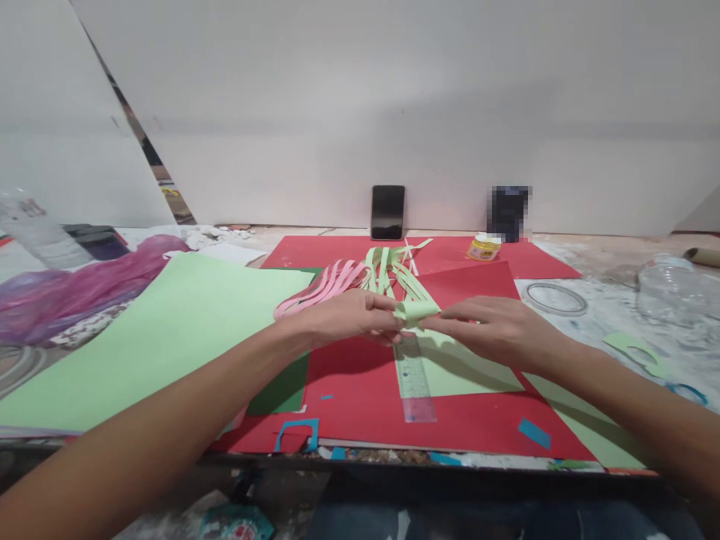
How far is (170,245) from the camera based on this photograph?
46.7 cm

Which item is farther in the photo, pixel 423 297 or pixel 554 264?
pixel 554 264

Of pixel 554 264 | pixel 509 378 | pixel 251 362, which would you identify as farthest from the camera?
pixel 554 264

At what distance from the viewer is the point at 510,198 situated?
49.8cm

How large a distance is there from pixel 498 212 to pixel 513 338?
1.467ft

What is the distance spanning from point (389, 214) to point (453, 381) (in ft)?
1.460

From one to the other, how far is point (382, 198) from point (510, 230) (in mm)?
303

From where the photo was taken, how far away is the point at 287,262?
0.488 meters

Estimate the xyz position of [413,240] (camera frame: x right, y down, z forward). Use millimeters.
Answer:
(132, -96, 572)

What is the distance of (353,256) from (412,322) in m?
0.294

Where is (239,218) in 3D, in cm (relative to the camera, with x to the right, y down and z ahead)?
(-31.9, -18.4, 65.0)

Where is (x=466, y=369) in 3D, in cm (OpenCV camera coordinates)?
(12.1, 14.9, 26.3)

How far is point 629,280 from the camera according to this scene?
0.410 metres

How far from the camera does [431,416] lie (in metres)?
0.224

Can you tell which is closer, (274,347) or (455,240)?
(274,347)

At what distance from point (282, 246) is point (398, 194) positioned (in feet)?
0.998

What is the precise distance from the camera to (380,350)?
0.290 m

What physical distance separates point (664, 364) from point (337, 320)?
0.392m

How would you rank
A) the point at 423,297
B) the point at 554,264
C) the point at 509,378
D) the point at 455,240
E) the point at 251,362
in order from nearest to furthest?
the point at 251,362 → the point at 509,378 → the point at 423,297 → the point at 554,264 → the point at 455,240

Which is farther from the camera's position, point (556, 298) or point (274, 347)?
point (556, 298)

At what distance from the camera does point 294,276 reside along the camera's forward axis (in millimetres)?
423

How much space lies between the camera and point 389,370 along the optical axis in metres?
0.268

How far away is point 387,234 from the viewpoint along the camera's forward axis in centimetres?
55.6
